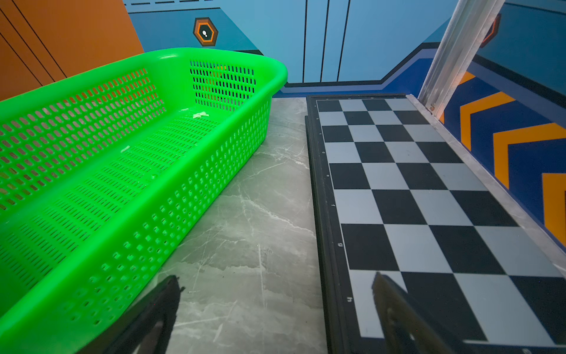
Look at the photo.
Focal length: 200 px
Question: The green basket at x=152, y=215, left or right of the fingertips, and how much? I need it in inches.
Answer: left: 3.7 in

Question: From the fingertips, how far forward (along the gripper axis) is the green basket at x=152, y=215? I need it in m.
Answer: 0.056 m

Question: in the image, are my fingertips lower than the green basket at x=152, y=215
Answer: yes

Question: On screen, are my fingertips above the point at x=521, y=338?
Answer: yes

